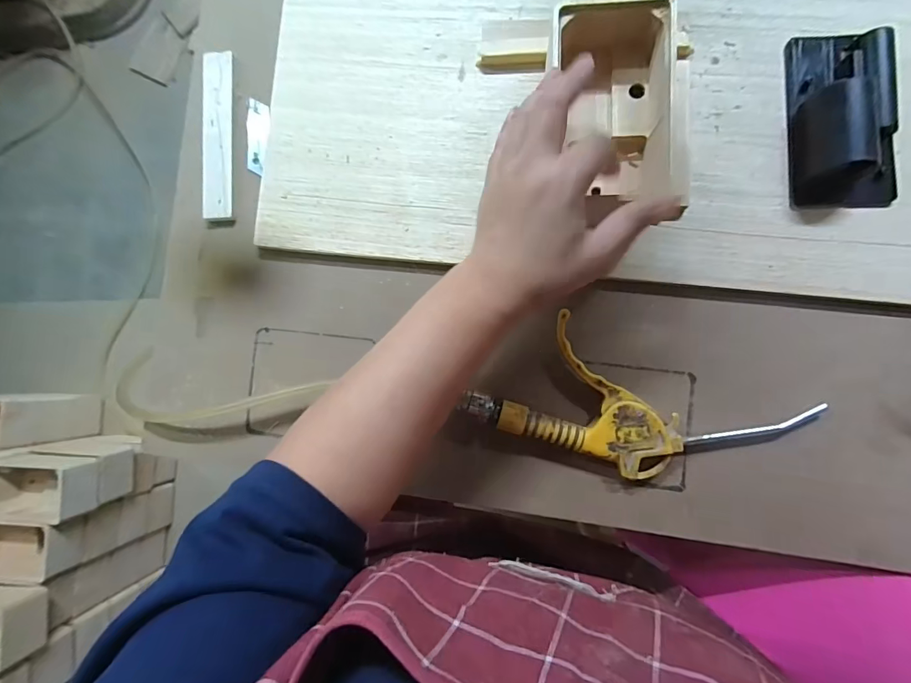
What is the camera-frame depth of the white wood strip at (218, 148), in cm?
35.7
